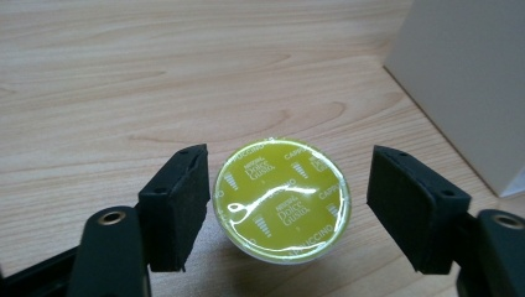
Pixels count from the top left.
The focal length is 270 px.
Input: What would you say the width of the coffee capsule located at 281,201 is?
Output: 4.4 cm
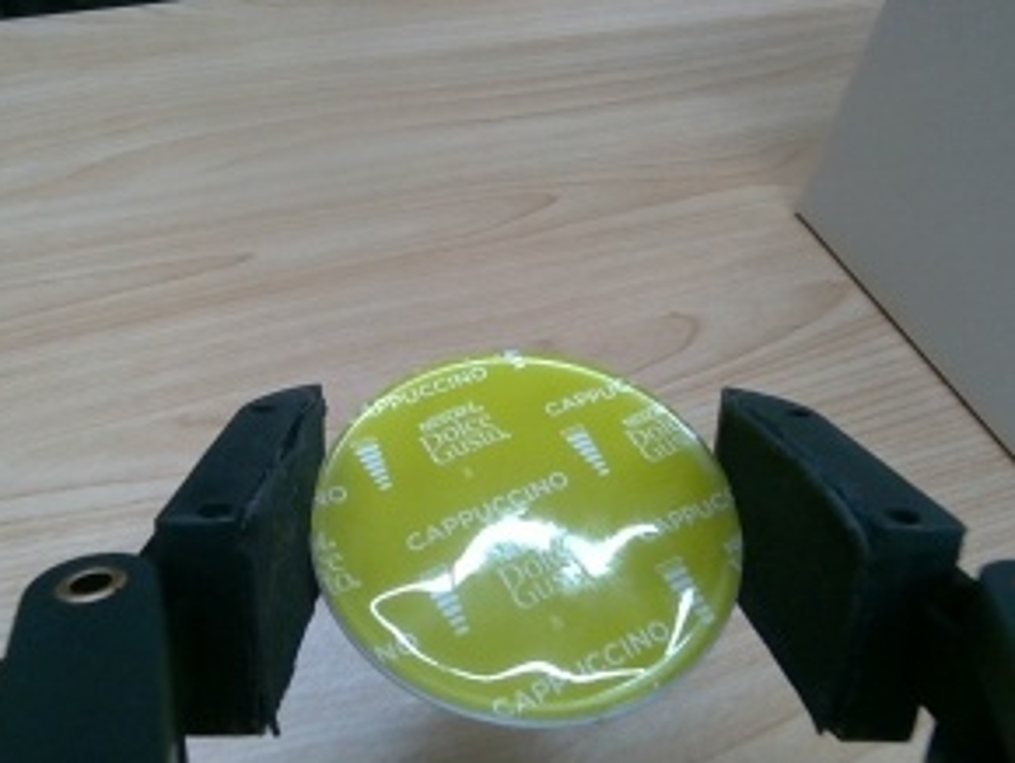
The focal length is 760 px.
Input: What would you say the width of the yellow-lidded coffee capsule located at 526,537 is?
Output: 5.0 cm
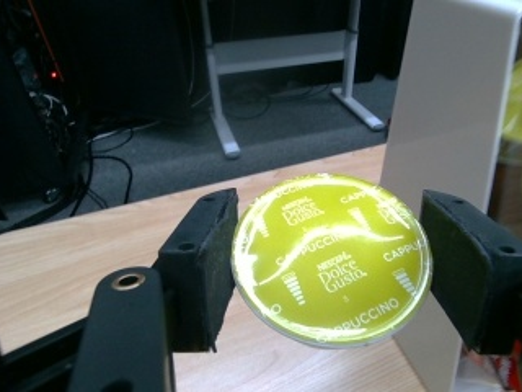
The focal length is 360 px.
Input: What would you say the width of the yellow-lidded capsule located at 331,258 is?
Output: 4.9 cm
